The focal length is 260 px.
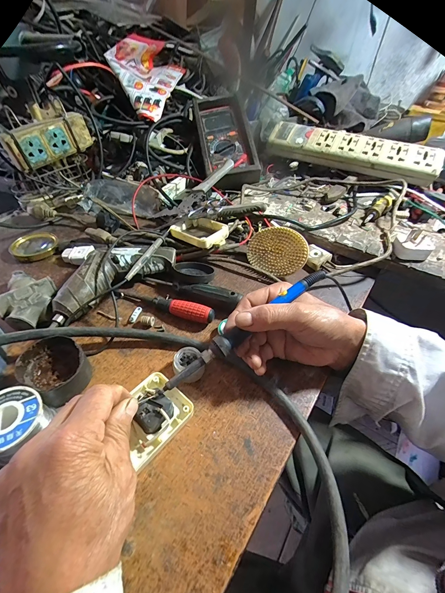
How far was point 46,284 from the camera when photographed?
0.340 m

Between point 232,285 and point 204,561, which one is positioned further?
point 232,285

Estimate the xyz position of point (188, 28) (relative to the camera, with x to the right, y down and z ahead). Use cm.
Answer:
(-9.8, -77.3, 76.7)

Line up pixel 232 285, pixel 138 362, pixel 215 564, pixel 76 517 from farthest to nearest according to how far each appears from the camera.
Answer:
1. pixel 232 285
2. pixel 138 362
3. pixel 215 564
4. pixel 76 517

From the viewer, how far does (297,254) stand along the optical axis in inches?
15.80

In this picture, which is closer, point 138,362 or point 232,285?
point 138,362

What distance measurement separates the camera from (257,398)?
28.3 cm

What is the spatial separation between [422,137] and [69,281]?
31.42 inches

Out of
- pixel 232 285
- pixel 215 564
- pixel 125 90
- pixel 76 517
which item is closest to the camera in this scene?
pixel 76 517

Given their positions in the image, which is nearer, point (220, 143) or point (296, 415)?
point (296, 415)

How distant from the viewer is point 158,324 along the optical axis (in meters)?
0.341

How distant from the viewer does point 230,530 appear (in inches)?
8.24

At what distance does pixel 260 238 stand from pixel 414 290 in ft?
0.822

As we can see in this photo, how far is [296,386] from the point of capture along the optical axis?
29.4 centimetres

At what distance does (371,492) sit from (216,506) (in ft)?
1.208

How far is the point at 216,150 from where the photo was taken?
0.553 metres

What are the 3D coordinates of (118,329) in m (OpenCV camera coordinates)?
(-0.121, 0.039, 0.306)

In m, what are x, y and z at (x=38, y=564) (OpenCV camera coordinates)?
(-0.094, 0.137, 0.134)

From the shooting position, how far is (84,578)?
13.6cm

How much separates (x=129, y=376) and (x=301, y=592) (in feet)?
1.315

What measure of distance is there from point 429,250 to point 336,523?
37.2 centimetres

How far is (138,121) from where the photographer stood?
53.9 cm

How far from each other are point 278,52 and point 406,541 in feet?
4.043
